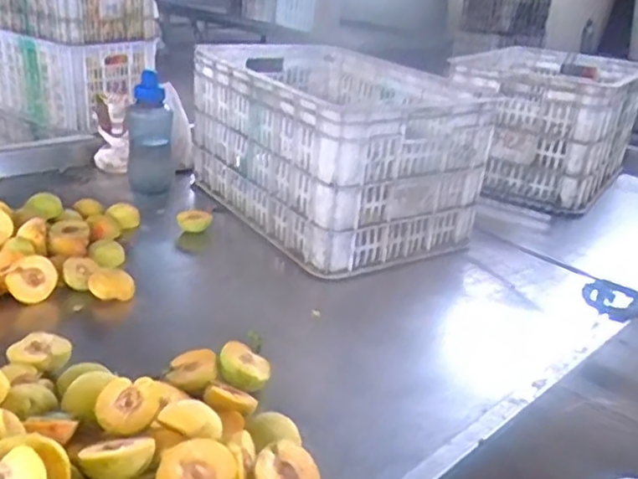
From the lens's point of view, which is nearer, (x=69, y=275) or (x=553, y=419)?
(x=69, y=275)

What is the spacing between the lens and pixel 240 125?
111.7 centimetres

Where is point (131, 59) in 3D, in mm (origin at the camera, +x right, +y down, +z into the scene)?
(-582, -562, 2003)

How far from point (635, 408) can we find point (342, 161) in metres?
0.79

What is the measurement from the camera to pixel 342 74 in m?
1.36

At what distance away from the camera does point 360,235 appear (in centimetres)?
96.3

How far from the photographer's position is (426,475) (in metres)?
0.56

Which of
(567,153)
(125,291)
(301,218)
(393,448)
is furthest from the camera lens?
(567,153)

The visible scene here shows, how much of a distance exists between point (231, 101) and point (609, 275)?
0.81 m

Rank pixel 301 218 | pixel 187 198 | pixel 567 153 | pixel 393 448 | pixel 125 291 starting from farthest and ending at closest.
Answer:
pixel 187 198 > pixel 567 153 > pixel 301 218 > pixel 125 291 > pixel 393 448

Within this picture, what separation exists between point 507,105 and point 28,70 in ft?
4.73

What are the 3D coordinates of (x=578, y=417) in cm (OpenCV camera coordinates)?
(50.6, 34.7, 125.7)

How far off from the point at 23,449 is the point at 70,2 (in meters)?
1.66

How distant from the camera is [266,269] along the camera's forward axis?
3.345ft

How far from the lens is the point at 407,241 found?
1.03m

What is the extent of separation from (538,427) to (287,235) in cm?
66.4

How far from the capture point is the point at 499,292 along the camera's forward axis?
973 mm

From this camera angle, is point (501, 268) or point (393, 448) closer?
point (393, 448)

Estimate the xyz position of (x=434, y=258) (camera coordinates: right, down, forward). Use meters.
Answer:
(0.185, 0.030, 1.032)

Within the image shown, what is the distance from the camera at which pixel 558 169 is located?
1129mm

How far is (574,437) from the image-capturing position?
1.24 meters

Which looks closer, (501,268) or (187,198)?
(501,268)

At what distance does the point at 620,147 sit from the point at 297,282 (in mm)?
666
